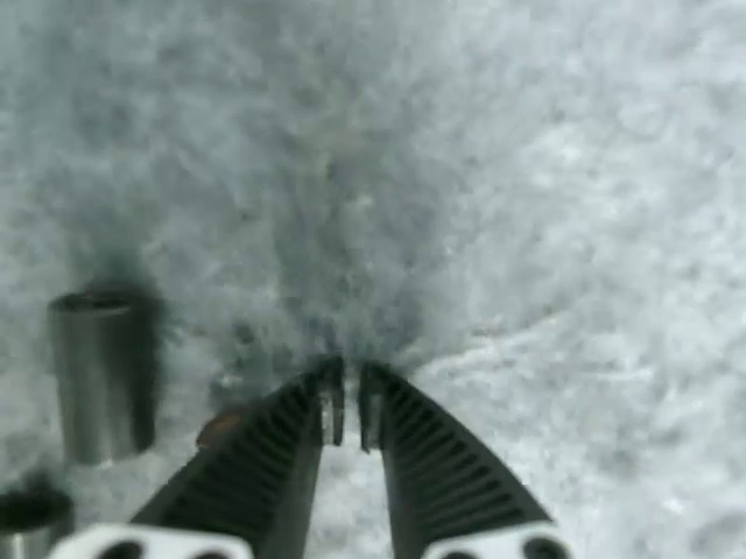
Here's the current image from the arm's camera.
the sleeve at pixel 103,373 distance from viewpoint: 10.9cm
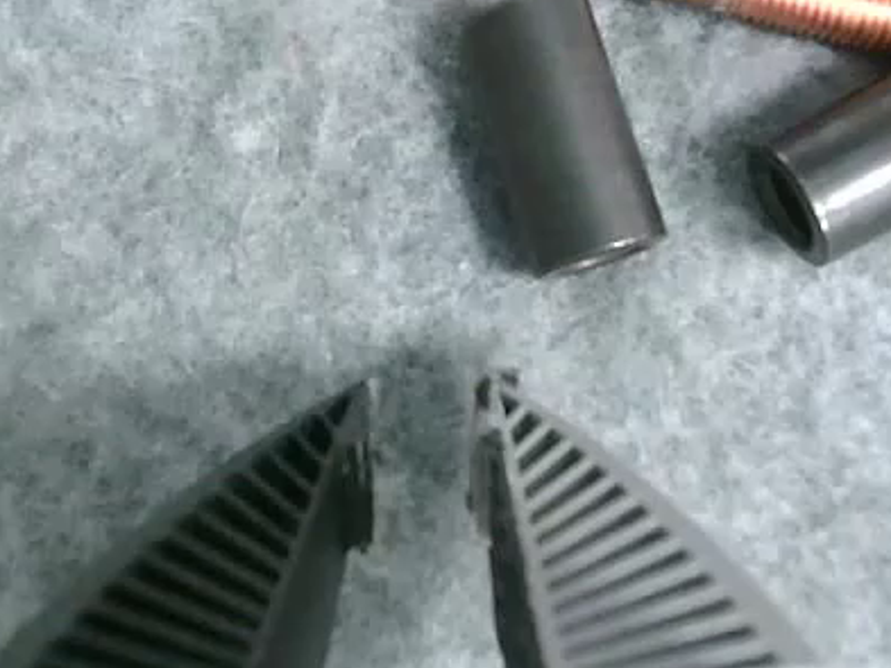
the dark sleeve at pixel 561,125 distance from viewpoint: 12.5cm
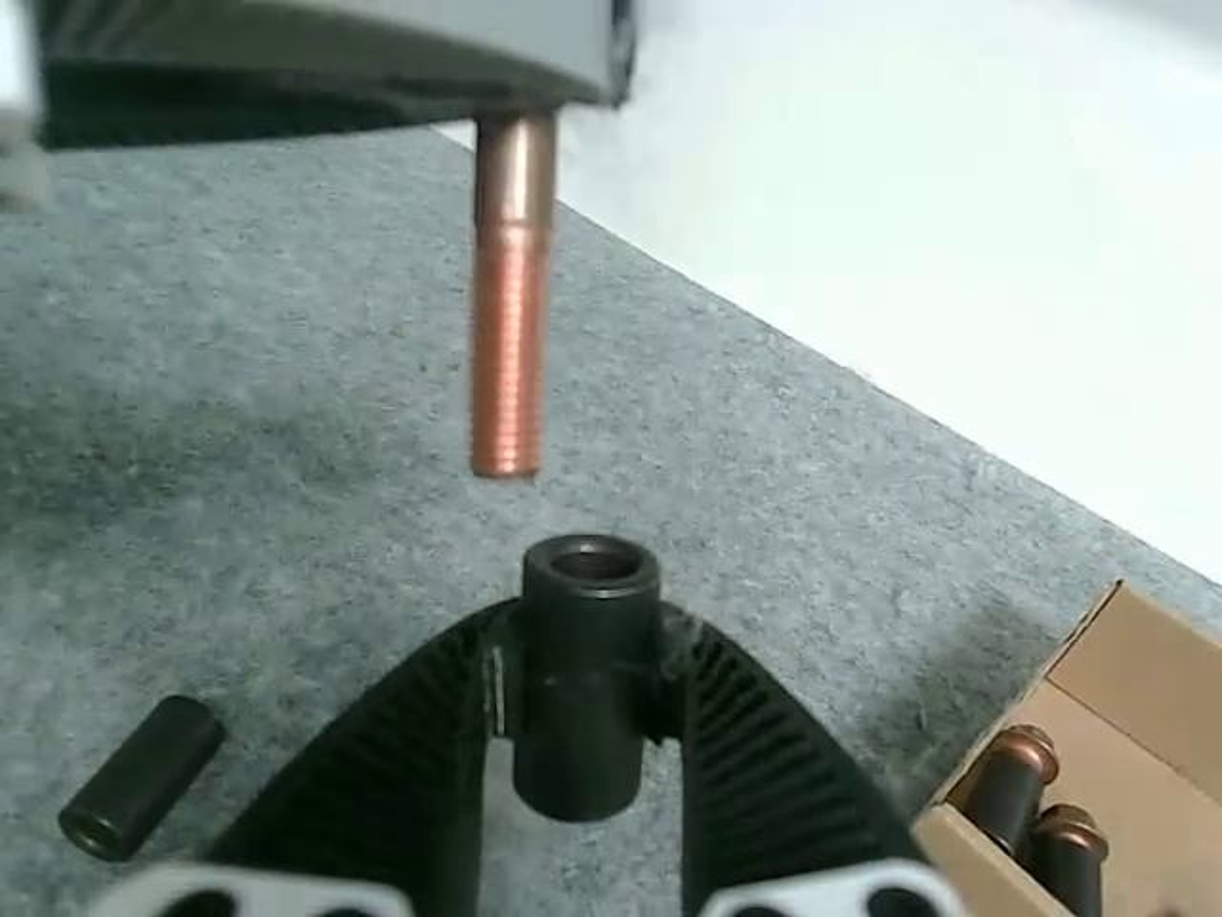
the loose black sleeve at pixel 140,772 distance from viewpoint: 19.2cm
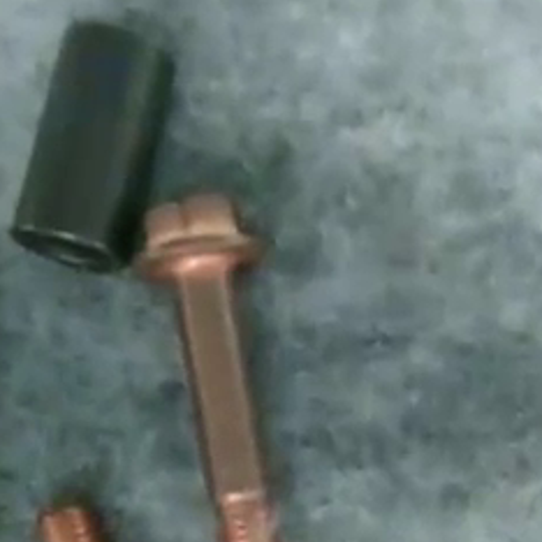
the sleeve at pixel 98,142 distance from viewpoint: 15.6cm
